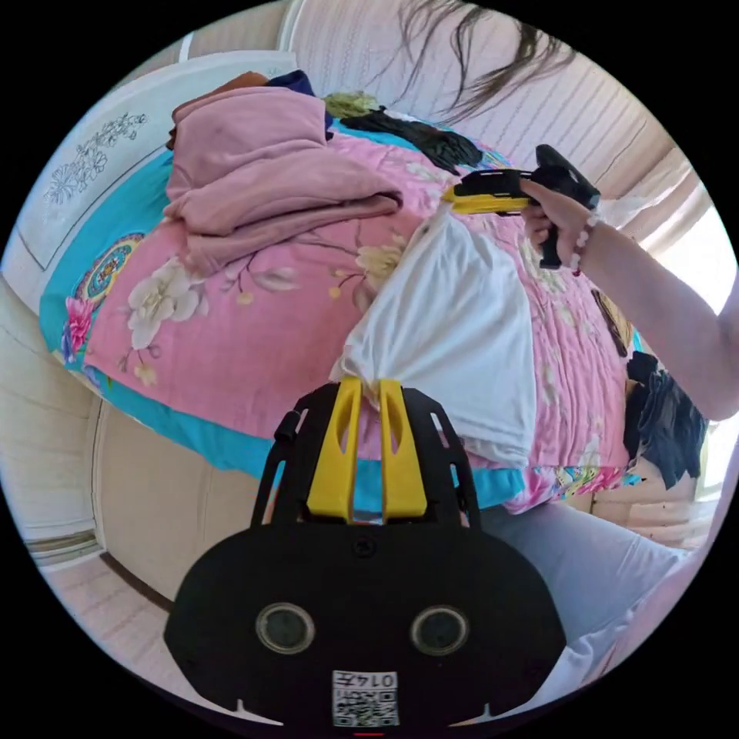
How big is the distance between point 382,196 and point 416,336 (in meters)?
0.297

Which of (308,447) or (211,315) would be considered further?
(211,315)

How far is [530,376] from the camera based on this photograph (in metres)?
0.291

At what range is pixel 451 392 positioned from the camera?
0.249m

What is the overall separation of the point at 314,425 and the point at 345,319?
8.14 inches

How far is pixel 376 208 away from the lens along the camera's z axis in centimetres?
32.6

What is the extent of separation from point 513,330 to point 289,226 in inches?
15.12

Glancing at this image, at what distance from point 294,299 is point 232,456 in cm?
21.9

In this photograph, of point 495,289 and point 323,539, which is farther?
point 495,289

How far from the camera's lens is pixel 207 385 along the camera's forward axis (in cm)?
22.0

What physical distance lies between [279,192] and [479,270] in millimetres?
348

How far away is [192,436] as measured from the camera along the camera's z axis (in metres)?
0.226

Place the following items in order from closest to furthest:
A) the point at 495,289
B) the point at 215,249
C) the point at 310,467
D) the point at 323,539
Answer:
the point at 323,539
the point at 310,467
the point at 215,249
the point at 495,289

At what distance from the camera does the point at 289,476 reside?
67 mm

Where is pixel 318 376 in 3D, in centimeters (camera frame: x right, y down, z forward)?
(-6.3, -0.2, 24.9)

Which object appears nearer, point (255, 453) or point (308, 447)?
point (308, 447)

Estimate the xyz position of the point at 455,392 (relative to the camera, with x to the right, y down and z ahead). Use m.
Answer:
(0.100, 0.017, 0.249)

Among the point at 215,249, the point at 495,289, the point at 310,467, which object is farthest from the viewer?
the point at 495,289

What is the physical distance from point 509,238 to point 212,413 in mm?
763

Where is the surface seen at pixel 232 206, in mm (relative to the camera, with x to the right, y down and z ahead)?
(-208, -253, 220)

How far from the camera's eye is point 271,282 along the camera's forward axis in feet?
0.847

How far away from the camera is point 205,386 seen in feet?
0.721

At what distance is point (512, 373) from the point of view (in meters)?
0.281
